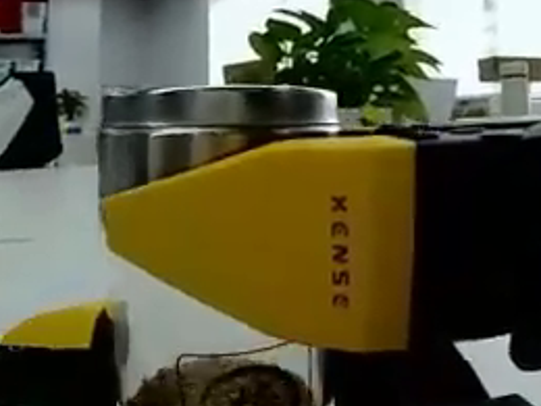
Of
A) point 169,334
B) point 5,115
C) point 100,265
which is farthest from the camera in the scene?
point 5,115

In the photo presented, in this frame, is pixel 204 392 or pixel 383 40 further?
pixel 383 40

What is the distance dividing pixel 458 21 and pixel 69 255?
2393mm

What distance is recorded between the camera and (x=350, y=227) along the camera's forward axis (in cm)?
5.3

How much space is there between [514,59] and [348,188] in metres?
1.708

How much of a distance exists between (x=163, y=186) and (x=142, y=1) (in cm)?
572.9

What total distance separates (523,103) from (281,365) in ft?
3.105

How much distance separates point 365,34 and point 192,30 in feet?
13.328

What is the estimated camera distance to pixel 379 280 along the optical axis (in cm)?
5.4

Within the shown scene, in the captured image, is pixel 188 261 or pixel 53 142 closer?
pixel 188 261

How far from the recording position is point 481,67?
1.498 meters

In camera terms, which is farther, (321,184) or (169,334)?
(169,334)

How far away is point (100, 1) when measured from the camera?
4635 mm

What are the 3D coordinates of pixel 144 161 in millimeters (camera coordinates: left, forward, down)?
(21, 71, -7)

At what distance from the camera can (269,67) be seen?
3.031ft

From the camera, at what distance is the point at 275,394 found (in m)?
0.088

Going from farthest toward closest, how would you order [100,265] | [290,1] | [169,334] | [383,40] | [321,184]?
[290,1] > [383,40] > [100,265] > [169,334] > [321,184]

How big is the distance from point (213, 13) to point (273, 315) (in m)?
4.451

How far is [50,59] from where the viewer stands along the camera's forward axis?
4.296 m

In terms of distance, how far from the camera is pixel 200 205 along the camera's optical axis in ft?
0.195

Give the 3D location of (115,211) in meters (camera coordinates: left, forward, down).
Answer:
(0.025, 0.067, 0.002)

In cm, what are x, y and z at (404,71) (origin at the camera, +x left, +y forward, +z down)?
(-26.6, 79.7, -24.5)

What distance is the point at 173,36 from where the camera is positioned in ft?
15.367
